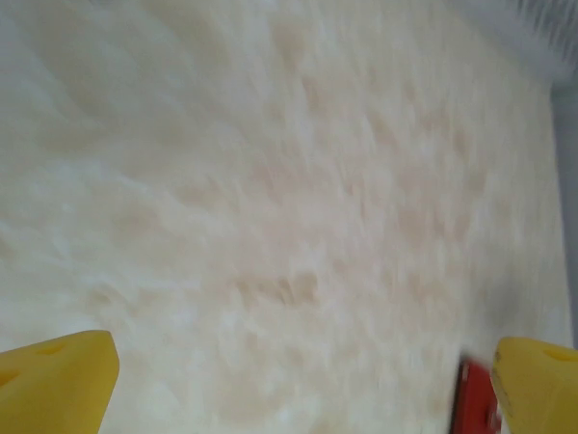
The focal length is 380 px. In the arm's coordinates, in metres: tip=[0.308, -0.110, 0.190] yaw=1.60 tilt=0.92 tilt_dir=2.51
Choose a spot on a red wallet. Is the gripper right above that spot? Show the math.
Red wallet: at (474, 414)
Going straight down, the gripper lands at: (121, 321)
Gap right in the picture: about 0.369 m
Gap up in the picture: about -0.108 m
Picture right, in the arm's axes = (cos(yaw), sin(yaw)) = (cos(1.60), sin(1.60)) = (-0.029, 1.000)
Picture up, in the arm's axes = (-sin(yaw), cos(yaw)) = (-1.000, -0.029)
Move = gap right * picture right + gap up * picture up = 0.369 * (-0.029, 1.000) + (-0.108) * (-1.000, -0.029) = (0.097, 0.372) m
New position = tip + move = (0.308, -0.110) + (0.097, 0.372) = (0.405, 0.262) m
Distance to move = sqrt(0.097^2 + 0.372^2) = 0.384 m
Lined up (within 0.02 m)? 0.384 >= 0.02, so no
